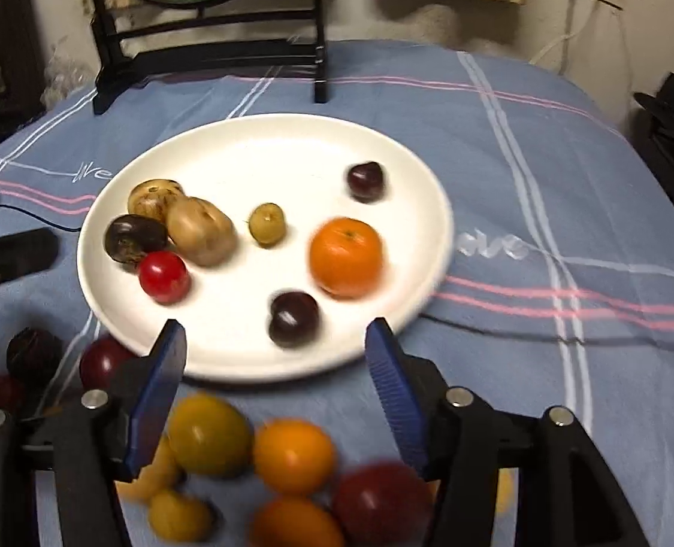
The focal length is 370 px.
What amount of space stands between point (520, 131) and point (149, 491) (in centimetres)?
44.4

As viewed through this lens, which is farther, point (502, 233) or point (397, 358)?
point (502, 233)

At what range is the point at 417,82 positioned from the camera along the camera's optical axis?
17.17 inches

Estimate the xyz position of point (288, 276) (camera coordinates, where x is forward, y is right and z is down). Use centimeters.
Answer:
(23.2, -3.1, 0.2)

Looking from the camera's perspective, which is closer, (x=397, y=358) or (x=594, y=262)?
(x=397, y=358)

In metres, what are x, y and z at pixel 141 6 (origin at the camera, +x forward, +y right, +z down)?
(0.901, -0.658, -0.936)

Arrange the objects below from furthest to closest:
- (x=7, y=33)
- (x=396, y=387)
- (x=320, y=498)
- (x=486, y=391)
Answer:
(x=7, y=33) → (x=486, y=391) → (x=320, y=498) → (x=396, y=387)

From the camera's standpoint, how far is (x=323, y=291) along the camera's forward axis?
0.740 ft

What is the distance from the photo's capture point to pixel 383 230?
0.261 meters

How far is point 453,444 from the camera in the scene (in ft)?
0.233

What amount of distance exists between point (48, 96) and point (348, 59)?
1.197 m

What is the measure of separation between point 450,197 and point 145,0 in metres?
0.494

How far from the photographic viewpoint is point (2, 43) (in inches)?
30.60

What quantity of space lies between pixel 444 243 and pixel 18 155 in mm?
520

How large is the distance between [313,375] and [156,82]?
508 mm

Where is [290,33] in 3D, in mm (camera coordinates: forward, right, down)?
(951, -121, -732)

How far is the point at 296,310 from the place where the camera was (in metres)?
0.185

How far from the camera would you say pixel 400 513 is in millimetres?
120

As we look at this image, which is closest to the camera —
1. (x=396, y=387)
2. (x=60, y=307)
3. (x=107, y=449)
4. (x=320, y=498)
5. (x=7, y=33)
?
(x=107, y=449)

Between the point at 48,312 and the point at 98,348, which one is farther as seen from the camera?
the point at 48,312

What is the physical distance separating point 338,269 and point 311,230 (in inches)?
2.64

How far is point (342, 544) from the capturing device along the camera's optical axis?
11.9 cm

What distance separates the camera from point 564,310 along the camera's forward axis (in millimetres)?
213
